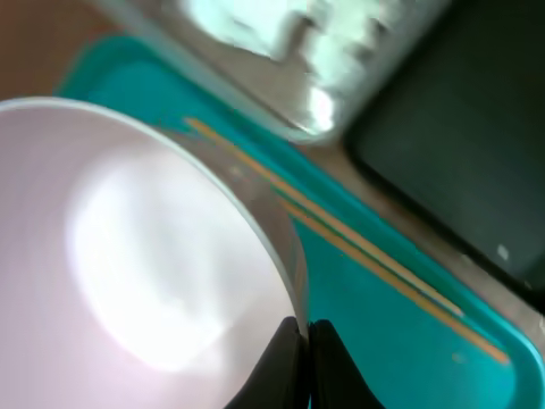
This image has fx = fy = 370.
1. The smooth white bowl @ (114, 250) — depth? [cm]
about 14.4 centimeters
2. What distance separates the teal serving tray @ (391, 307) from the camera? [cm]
about 24.9 centimeters
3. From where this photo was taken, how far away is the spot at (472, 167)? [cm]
about 23.4 centimeters
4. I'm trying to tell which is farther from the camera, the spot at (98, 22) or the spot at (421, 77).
the spot at (98, 22)
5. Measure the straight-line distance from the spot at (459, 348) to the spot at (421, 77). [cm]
about 18.6 centimeters
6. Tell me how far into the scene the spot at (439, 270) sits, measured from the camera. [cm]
about 23.4 centimeters
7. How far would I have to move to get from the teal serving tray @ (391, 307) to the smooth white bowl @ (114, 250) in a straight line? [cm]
about 18.4 centimeters
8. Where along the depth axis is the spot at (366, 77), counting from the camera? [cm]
about 25.0 centimeters
